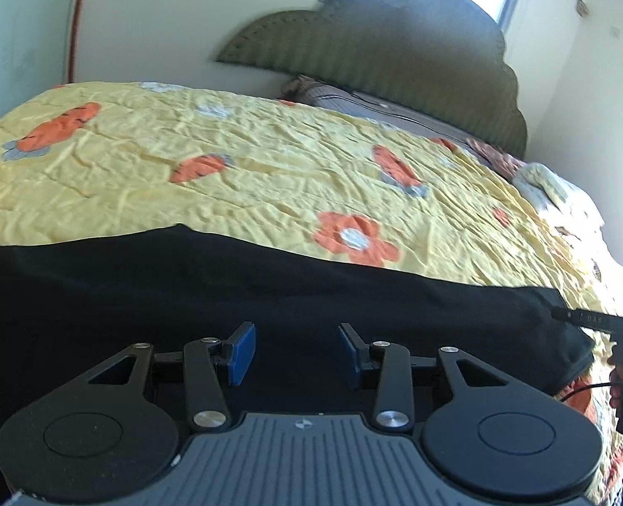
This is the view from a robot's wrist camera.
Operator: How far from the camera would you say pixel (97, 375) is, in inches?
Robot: Roughly 3 in.
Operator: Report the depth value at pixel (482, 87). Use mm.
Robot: It's 1473 mm away.
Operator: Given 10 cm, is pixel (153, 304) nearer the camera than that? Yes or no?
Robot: no
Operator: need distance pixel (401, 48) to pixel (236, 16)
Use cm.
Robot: Somewhere around 80 cm.
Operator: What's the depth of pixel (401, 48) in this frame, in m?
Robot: 1.26 m from the camera.
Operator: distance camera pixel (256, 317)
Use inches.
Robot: Depth: 8 in.
